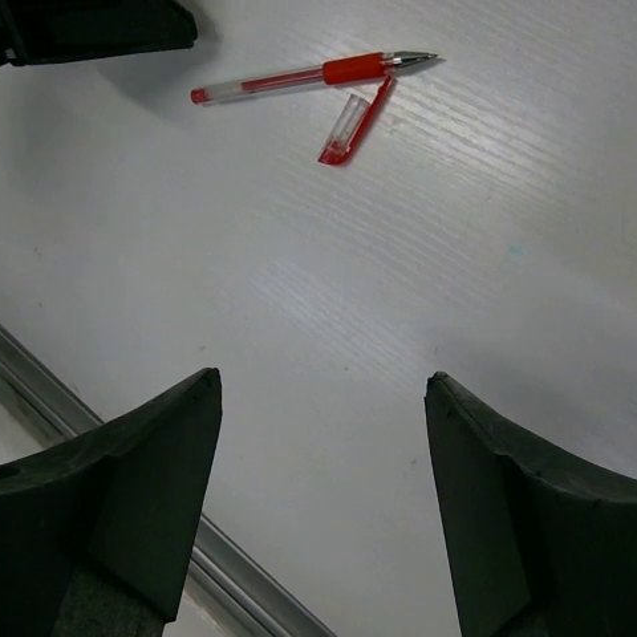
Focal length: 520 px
Can you confirm the jaws are lined up with the small red pen cap at pixel <358, 116> to within 0.96 in?
(1) Yes
(2) No
(1) Yes
Along the approach direction, how far must the gripper still advance to reach the small red pen cap at pixel <358, 116>?
(1) 2.8 in
(2) 1.3 in
(3) 6.0 in
(3) 6.0 in
